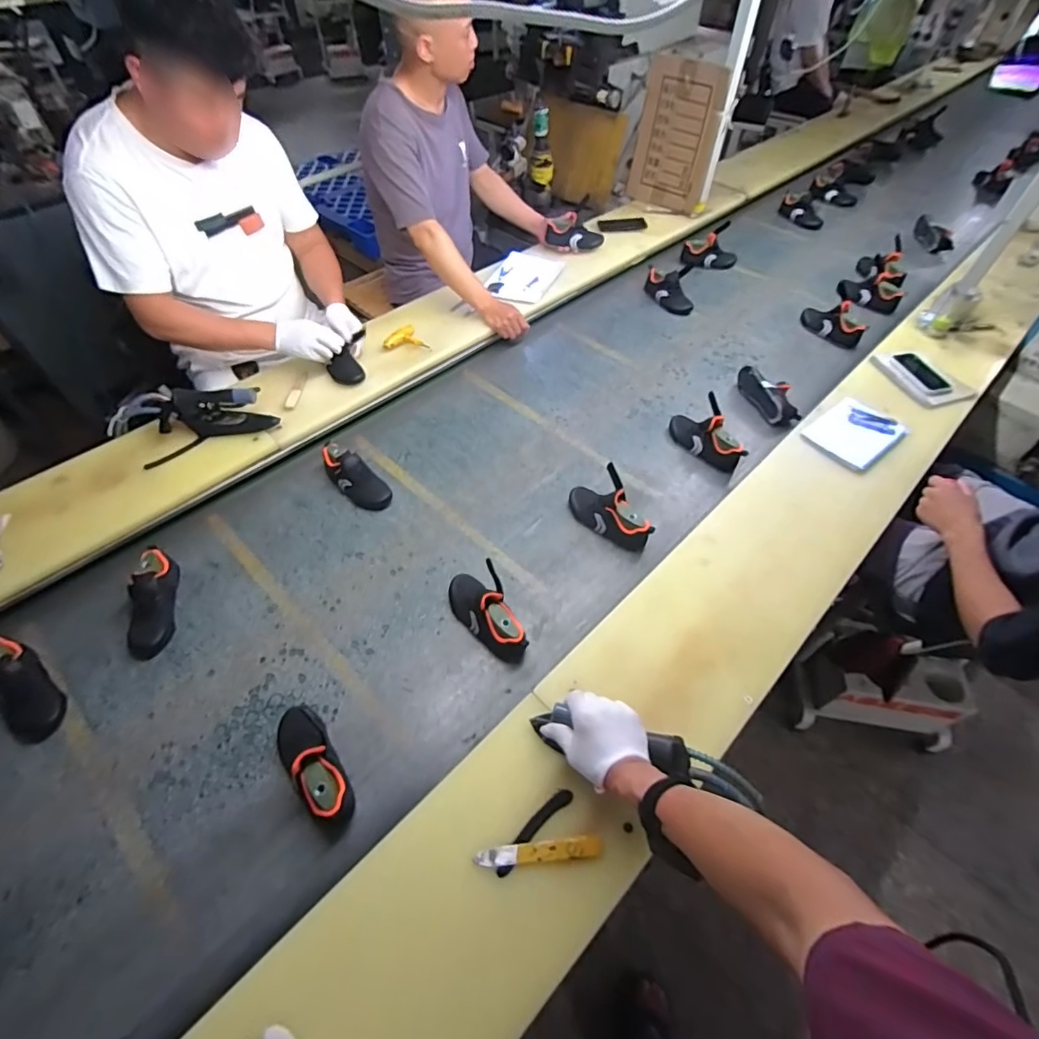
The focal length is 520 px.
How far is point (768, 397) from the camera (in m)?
1.301
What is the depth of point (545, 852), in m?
0.679
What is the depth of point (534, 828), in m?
0.698
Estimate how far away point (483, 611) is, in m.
0.871
